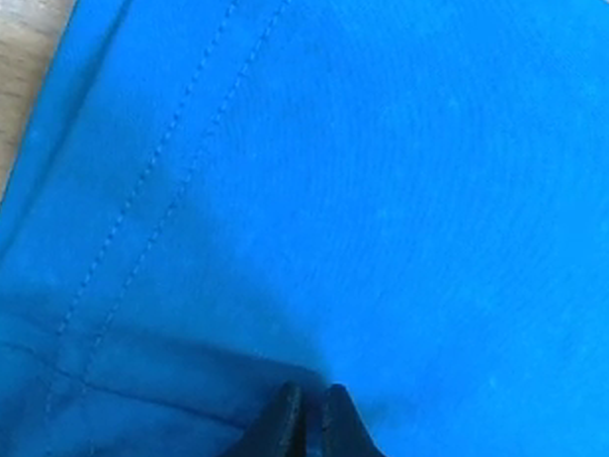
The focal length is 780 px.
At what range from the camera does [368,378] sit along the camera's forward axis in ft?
0.506

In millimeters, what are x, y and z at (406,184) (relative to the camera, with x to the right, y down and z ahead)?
(20, -8, 149)

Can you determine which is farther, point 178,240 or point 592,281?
point 592,281

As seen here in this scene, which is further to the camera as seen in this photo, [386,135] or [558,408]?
[558,408]

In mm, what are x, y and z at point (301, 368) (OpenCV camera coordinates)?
(-1, 28, 150)

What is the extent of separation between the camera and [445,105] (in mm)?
148

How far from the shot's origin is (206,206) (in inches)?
5.47

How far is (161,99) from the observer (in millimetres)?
134

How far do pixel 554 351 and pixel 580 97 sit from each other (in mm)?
54

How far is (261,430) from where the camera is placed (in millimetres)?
116

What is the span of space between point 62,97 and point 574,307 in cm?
11.1

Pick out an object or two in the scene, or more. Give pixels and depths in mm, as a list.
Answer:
- shirt [497,179]: 154 mm

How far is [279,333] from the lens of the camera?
0.147m

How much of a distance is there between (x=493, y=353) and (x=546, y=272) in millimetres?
21

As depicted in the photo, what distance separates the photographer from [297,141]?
0.464 feet

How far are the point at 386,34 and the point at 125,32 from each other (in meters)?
0.045

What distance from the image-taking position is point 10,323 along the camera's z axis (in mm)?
133
